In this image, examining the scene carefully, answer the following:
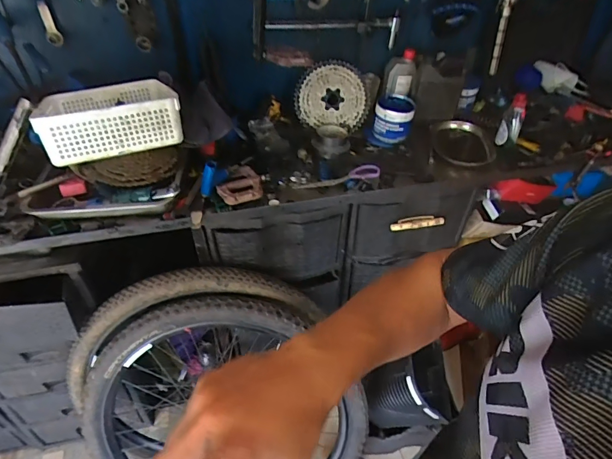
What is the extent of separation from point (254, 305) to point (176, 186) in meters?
0.336

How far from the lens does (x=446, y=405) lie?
1211 mm

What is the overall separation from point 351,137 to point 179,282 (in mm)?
571

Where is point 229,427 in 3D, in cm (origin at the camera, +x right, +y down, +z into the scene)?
(-4.7, 12.1, 24.8)

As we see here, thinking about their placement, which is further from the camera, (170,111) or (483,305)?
(170,111)

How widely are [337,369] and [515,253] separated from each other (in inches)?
6.58

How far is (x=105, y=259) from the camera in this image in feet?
4.476

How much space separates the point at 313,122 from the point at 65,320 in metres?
0.769

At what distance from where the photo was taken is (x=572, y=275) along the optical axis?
0.236 m

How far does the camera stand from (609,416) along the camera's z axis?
0.621 feet

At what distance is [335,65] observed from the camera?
1095 mm

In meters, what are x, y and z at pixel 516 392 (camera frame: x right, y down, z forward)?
(0.128, 0.099, 0.247)

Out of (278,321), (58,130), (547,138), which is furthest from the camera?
(547,138)

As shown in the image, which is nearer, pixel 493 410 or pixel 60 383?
pixel 493 410

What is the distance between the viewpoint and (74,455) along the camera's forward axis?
50.80 inches

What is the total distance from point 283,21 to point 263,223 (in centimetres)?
54.6

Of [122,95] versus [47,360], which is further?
[47,360]

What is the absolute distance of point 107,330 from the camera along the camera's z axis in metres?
0.956

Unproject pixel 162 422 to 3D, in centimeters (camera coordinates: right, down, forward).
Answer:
(-47.6, 63.7, 134.5)

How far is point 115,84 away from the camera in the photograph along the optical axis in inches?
37.54

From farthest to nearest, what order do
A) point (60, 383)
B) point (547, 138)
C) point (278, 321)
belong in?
1. point (60, 383)
2. point (547, 138)
3. point (278, 321)

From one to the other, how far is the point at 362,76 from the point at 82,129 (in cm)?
73.1

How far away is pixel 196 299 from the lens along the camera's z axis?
0.949m
